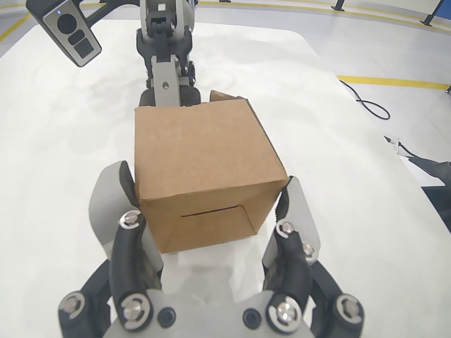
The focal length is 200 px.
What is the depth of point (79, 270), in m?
0.15
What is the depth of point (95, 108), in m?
0.25
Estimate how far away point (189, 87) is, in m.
0.20
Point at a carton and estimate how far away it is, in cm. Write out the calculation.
Position in the image: (197, 149)
Endpoints: (135, 185), (277, 153)
Apparent span = √((277 − 135)² + (185 − 153)²) = 146 px
Actual span ≈ 7.9 cm
Distance from the camera = focal length × actual span / apparent span = 200 × 7.9 / 146 = 10.8 cm
